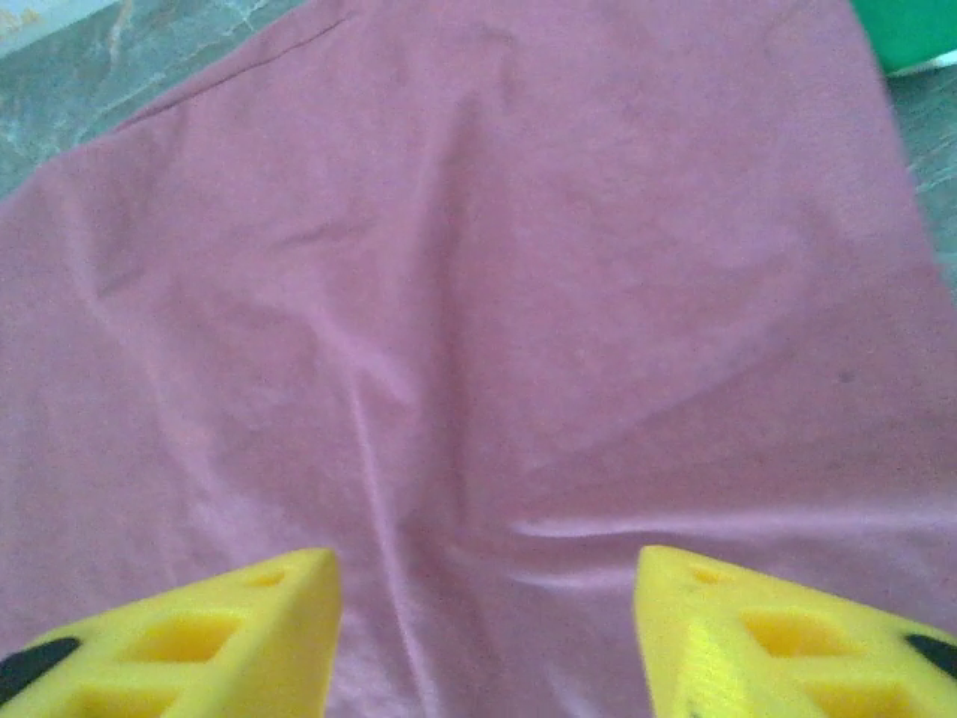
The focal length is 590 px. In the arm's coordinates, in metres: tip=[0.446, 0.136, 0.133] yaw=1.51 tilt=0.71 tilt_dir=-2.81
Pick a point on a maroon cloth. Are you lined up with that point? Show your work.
Maroon cloth: at (486, 298)
Spot straight below the gripper: (588, 517)
Error right in the image ≈ -0.036 m
Error up in the image ≈ 0.080 m
Image right, in the arm's axes = (cos(yaw), sin(yaw)) = (cos(1.51), sin(1.51)) = (0.061, 0.998)
Image up, in the arm's axes = (-sin(yaw), cos(yaw)) = (-0.998, 0.061)
Move = error right × image right + error up × image up = -0.036 × (0.061, 0.998) + 0.080 × (-0.998, 0.061) = (-0.082, -0.031) m
Goal = tip + move = (0.446, 0.136) + (-0.082, -0.031) = (0.364, 0.105) m
Length of the move = √((-0.082)² + (-0.031)²) = 0.088 m
Lined up (within 0.02 m)? 0.088 ≥ 0.02, so no
